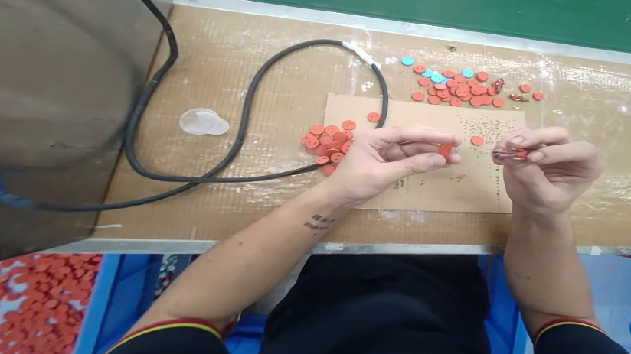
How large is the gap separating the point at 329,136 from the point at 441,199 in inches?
7.18

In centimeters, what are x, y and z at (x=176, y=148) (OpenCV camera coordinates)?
(-15.9, -4.9, 34.4)

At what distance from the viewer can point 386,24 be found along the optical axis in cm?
29.7

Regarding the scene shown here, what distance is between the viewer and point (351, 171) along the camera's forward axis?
20.6cm

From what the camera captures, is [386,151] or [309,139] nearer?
[386,151]

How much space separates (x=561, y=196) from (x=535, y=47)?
340mm

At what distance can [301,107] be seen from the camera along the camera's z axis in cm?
31.9

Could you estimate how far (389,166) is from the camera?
0.610 ft

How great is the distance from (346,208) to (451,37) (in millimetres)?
356

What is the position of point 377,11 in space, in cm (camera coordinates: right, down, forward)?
(8.2, -32.7, 30.1)

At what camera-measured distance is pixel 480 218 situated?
288 millimetres

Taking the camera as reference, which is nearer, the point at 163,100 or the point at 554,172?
the point at 554,172

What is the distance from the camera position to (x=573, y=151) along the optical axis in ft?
0.401

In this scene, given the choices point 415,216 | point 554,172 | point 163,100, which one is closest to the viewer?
point 554,172

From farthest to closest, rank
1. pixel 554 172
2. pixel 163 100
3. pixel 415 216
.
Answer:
pixel 163 100 → pixel 415 216 → pixel 554 172

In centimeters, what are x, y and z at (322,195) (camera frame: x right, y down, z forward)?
(0.7, 2.2, 23.1)

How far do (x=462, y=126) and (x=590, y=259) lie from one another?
1.849 feet

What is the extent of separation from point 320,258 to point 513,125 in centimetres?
41.2

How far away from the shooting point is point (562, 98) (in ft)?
0.847

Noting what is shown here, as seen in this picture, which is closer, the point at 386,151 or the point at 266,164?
the point at 386,151

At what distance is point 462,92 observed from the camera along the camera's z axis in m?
0.278

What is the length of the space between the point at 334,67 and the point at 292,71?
0.183 ft

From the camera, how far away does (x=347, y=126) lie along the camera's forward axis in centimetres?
30.5
